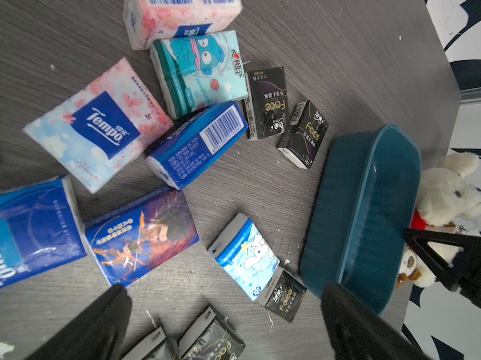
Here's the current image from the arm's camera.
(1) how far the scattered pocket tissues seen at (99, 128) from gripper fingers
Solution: 12.0 centimeters
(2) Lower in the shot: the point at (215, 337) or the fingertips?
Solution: the point at (215, 337)
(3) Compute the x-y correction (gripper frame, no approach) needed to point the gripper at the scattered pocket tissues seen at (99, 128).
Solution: left: 7.9 centimeters, up: 5.5 centimeters
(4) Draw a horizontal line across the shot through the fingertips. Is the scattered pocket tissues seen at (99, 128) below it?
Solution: no
